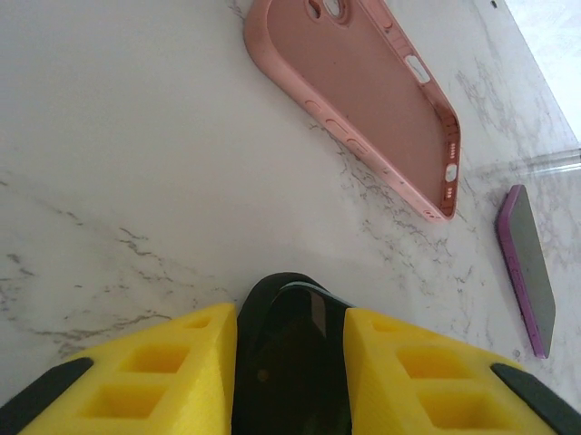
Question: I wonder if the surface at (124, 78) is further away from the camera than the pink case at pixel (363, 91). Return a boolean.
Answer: false

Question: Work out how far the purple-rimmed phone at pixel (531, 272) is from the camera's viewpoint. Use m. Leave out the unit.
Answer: 0.295

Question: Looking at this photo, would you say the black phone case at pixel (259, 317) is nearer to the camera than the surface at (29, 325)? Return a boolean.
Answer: false

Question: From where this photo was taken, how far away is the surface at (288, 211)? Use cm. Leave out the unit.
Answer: 12.4

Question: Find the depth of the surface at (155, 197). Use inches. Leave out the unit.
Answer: 3.6

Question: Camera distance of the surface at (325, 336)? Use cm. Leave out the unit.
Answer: 11.8

